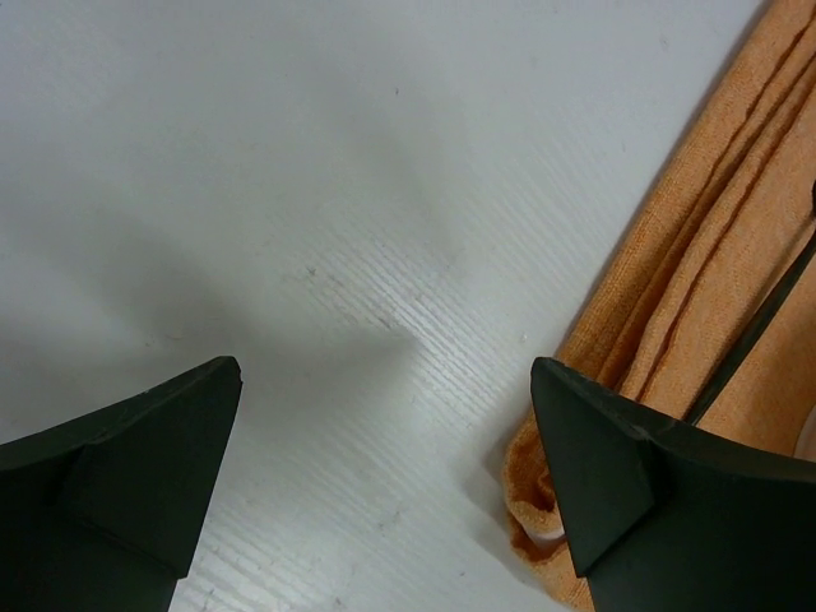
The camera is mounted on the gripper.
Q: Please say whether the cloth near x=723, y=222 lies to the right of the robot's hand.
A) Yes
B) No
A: A)
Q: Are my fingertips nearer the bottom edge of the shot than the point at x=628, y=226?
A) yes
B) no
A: A)
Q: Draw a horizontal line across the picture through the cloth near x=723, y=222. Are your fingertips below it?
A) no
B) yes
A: B)
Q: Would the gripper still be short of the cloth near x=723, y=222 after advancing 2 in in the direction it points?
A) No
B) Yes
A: B)
